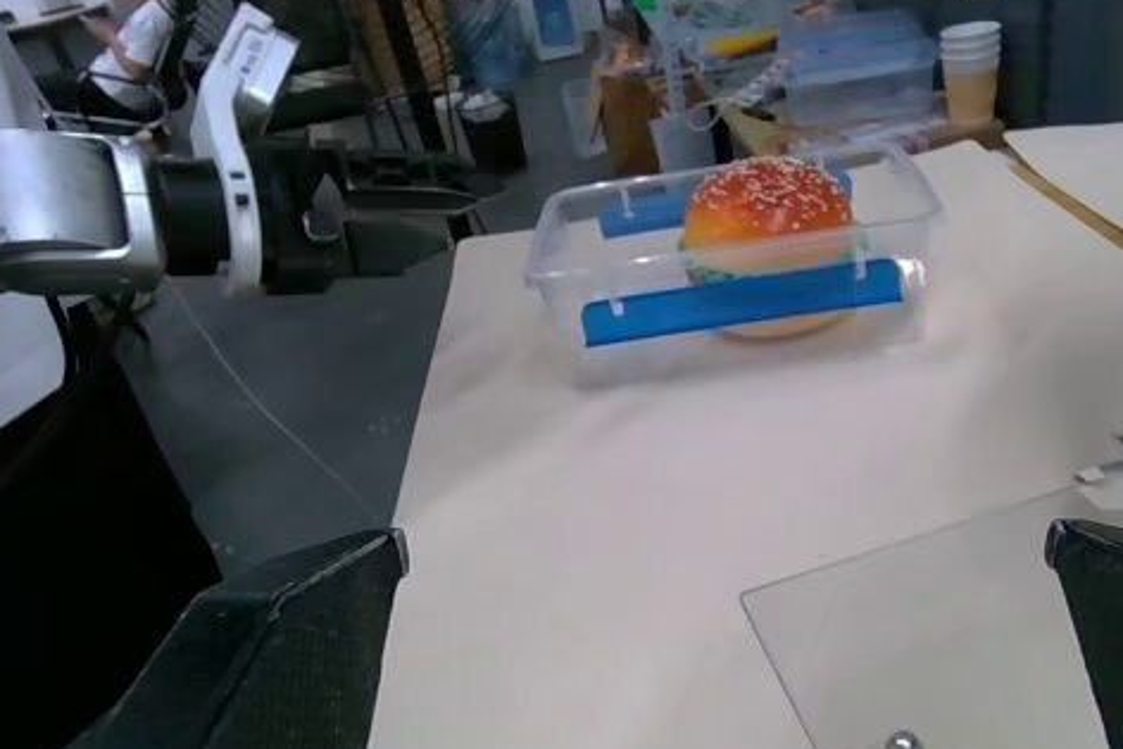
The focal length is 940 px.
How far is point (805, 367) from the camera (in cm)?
46.5
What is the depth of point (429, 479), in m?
0.432
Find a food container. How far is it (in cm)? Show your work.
Location: (638, 310)
Endpoints: (537, 291), (927, 241)
Size in pixels = sqrt((927 - 537)**2 + (291 - 241)**2) = 393 px
True size ~ 18.3 cm
Distance = focal length * true size / size in pixels = 940 * 18.3 / 393 = 43.8 cm
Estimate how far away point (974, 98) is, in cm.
109.0
